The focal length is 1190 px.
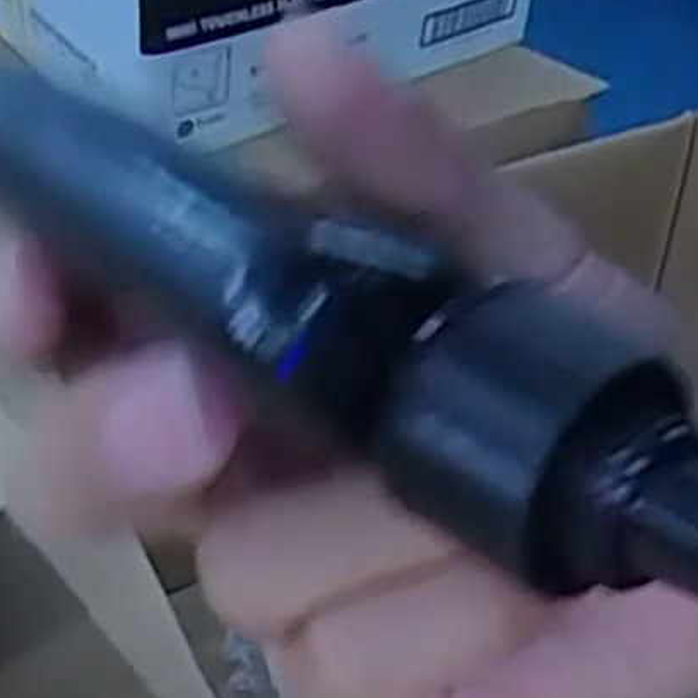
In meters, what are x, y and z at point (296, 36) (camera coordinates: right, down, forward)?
(-0.035, -0.212, 0.799)

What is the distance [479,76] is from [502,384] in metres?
0.880

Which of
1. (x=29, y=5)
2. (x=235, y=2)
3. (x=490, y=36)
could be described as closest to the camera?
(x=235, y=2)

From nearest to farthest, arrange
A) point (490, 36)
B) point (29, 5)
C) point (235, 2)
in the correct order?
point (235, 2) < point (29, 5) < point (490, 36)

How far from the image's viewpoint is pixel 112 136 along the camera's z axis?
0.779m

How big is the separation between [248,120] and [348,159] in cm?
10.5

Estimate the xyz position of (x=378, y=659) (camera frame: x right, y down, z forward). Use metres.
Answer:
(0.004, 0.038, 0.149)

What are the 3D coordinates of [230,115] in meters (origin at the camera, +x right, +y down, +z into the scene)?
(-0.082, -0.161, 0.811)

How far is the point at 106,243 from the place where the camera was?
0.846m

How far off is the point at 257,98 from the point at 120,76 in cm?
10.7

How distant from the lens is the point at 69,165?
0.798m

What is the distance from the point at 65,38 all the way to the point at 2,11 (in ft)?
0.360

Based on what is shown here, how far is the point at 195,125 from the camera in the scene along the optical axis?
2.619ft

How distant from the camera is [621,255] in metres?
0.876

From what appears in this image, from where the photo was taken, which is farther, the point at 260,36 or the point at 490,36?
the point at 490,36

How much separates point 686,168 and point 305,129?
281 millimetres

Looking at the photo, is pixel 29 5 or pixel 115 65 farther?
pixel 29 5

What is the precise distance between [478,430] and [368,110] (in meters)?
0.810

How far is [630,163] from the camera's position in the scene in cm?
84.1

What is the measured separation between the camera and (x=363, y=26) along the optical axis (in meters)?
0.841

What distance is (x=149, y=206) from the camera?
0.832 meters

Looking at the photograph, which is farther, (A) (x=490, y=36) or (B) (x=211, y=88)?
(A) (x=490, y=36)

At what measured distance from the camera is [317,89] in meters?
0.844
